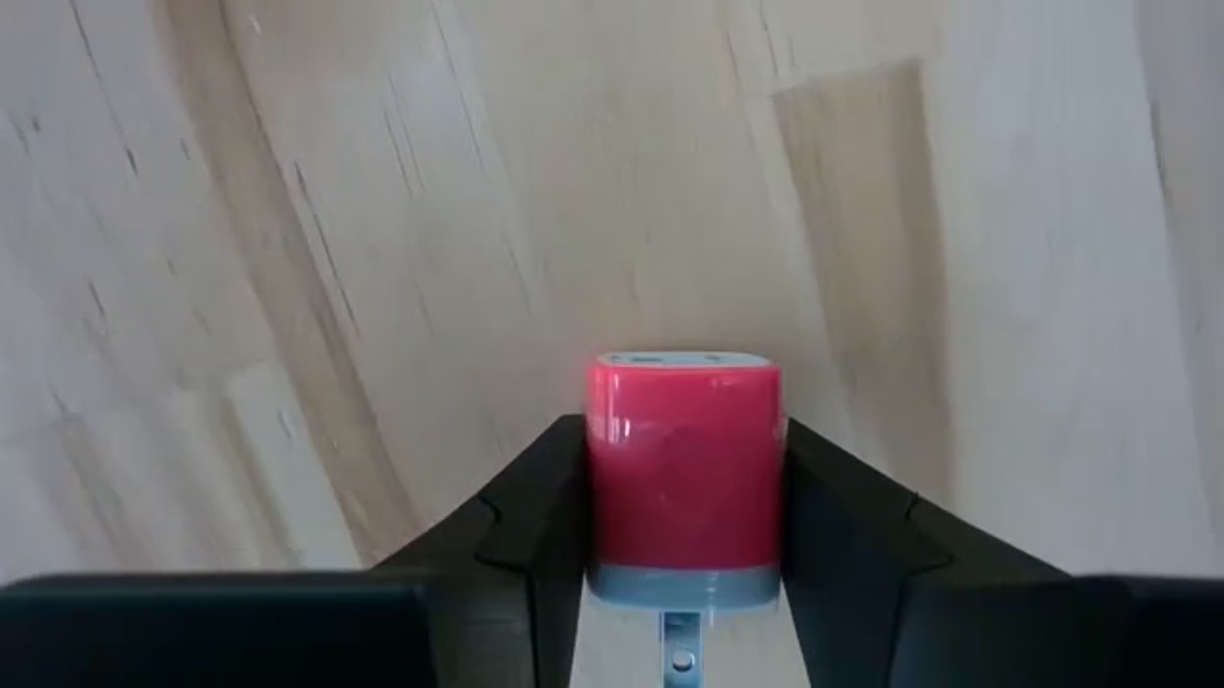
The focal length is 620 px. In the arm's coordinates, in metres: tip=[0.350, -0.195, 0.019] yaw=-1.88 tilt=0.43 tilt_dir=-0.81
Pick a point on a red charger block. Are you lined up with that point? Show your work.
Red charger block: at (683, 469)
Spot straight below the gripper: (673, 456)
Error right in the image ≈ -0.006 m
Error up in the image ≈ 0.002 m
Image right, in the arm's axes = (cos(yaw), sin(yaw)) = (cos(-1.88), sin(-1.88)) = (-0.304, -0.953)
Image up, in the arm's axes = (-sin(yaw), cos(yaw)) = (0.953, -0.304)
Move = error right × image right + error up × image up = -0.006 × (-0.304, -0.953) + 0.002 × (0.953, -0.304) = (0.004, 0.005) m
Target = tip + move = (0.350, -0.195) + (0.004, 0.005) = (0.354, -0.190) m
Distance to move = √(0.004² + 0.005²) = 0.006 m
Lined up (within 0.02 m)? 0.006 < 0.02, so yes
